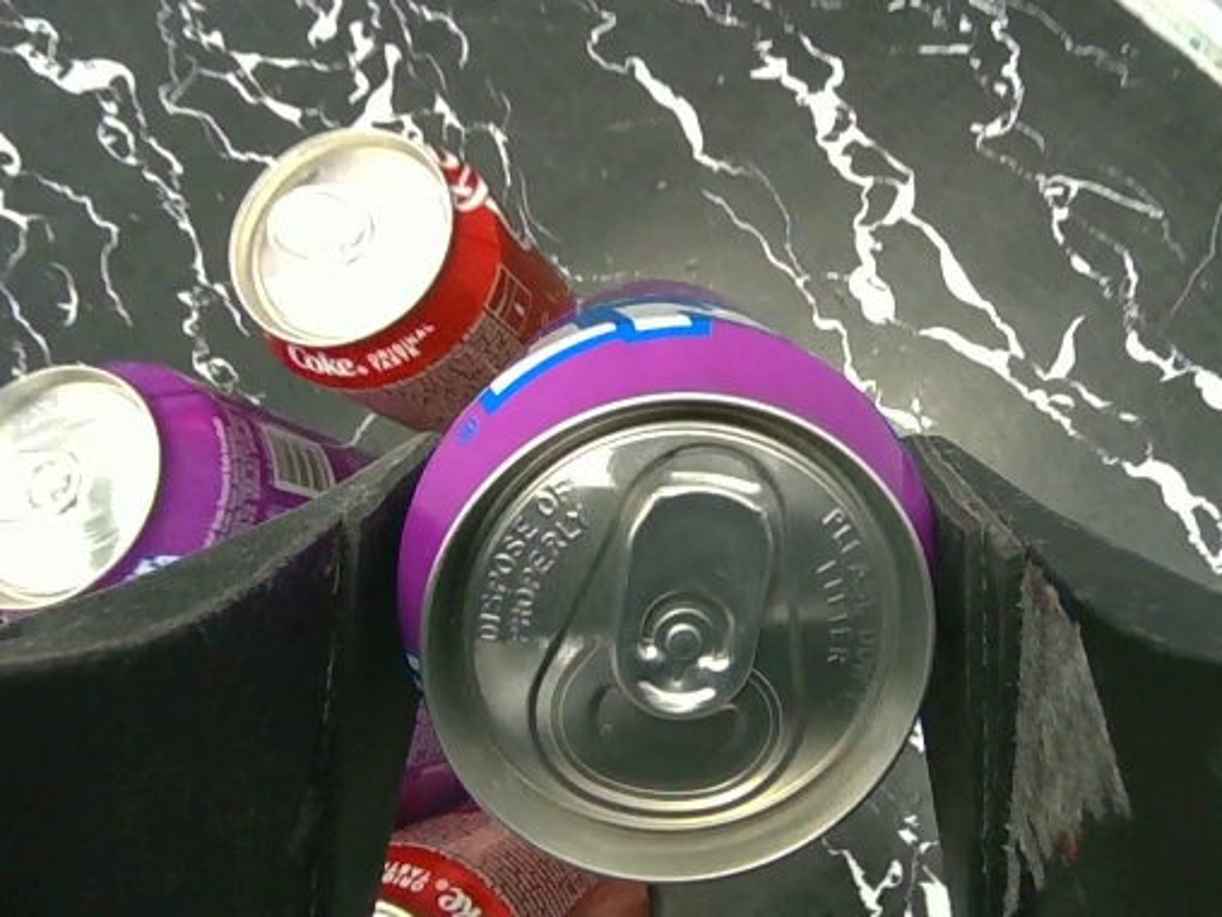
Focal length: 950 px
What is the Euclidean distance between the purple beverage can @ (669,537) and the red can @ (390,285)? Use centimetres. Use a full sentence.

The purple beverage can @ (669,537) and the red can @ (390,285) are 13.5 cm apart.

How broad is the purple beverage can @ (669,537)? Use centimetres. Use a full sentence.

The physical width of the purple beverage can @ (669,537) comes out to 6.4 cm.

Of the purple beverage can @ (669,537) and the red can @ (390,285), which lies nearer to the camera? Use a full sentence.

Of the two, the purple beverage can @ (669,537) and the red can @ (390,285), the one nearest the camera is the purple beverage can.

